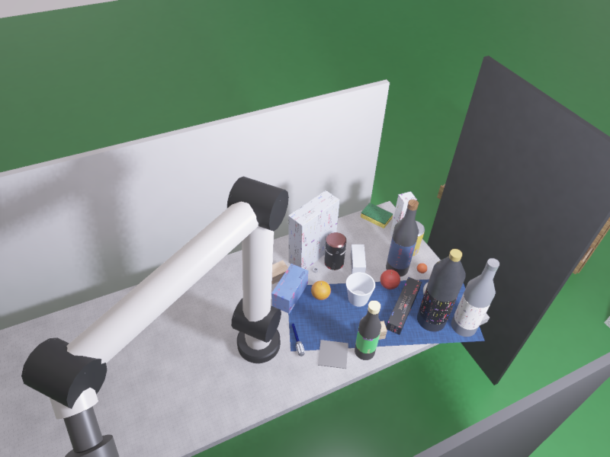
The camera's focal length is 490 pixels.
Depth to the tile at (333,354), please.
around 1.40 m
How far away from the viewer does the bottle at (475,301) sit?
around 1.33 m
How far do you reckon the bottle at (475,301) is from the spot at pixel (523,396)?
around 0.99 m
